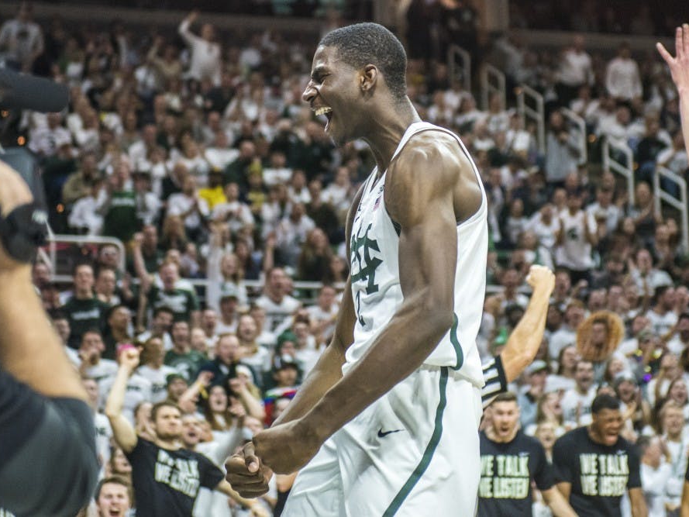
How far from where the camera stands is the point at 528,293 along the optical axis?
1470 cm

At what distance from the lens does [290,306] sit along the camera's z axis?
12.9 meters

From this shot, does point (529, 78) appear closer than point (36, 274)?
No

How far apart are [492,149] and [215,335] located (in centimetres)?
696

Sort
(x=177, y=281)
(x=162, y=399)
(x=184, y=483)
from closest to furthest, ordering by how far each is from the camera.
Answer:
(x=184, y=483) < (x=162, y=399) < (x=177, y=281)

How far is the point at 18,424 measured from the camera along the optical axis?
2040mm

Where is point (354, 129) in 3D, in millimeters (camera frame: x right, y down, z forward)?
(31, -395, 3676)

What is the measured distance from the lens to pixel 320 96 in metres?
3.67

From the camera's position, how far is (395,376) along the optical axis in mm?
3168

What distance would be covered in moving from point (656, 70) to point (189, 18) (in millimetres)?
8375

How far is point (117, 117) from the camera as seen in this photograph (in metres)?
15.7

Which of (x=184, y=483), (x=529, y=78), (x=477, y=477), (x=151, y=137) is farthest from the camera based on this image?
(x=529, y=78)

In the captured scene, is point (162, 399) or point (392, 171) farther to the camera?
point (162, 399)

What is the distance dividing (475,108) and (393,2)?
12.4 ft

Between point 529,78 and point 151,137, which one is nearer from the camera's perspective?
point 151,137

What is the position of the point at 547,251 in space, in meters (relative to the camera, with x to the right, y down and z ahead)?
(2.61, -0.09, 15.41)

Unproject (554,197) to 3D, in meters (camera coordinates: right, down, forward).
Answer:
(2.88, -0.84, 16.44)

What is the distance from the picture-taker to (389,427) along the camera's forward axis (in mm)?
3360

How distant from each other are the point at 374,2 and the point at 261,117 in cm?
605

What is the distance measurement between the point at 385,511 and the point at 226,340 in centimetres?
754

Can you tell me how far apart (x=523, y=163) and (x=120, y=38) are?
250 inches

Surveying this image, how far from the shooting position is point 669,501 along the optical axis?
10819mm

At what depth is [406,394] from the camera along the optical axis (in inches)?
132
